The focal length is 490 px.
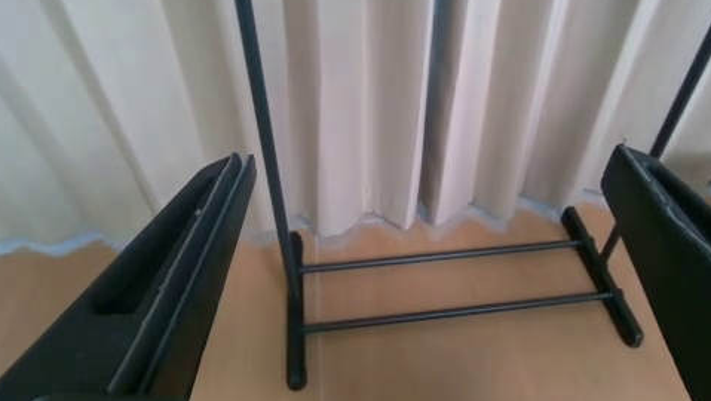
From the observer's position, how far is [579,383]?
100.9 cm

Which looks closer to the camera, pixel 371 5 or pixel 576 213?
pixel 371 5

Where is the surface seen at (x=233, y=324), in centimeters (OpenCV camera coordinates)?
(-28.0, 28.6, 116.2)

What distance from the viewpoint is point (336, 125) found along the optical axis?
41.67 inches

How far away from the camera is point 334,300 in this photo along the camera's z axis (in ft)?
3.907

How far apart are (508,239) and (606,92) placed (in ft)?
1.504

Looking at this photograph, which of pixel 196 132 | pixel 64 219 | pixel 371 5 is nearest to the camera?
pixel 371 5

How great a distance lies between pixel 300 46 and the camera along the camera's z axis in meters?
0.927

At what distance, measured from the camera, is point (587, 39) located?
99.8cm

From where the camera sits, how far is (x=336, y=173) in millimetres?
1149

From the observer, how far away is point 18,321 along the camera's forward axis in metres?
1.190

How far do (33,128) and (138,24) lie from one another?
0.359m

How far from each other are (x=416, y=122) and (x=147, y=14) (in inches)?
21.72

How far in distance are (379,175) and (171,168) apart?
0.484m

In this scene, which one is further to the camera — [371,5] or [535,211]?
[535,211]

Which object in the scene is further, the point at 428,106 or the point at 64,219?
the point at 64,219

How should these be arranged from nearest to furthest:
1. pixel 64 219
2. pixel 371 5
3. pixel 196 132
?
pixel 371 5, pixel 196 132, pixel 64 219

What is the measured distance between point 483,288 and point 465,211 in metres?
0.253

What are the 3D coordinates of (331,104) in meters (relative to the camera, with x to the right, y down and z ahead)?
(-0.048, -0.200, 1.013)

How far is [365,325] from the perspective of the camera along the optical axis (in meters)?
1.125

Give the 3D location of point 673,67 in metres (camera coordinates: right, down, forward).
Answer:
(0.723, -0.303, 1.045)

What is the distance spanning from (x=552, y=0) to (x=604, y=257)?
635 millimetres

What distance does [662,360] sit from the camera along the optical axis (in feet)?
3.374
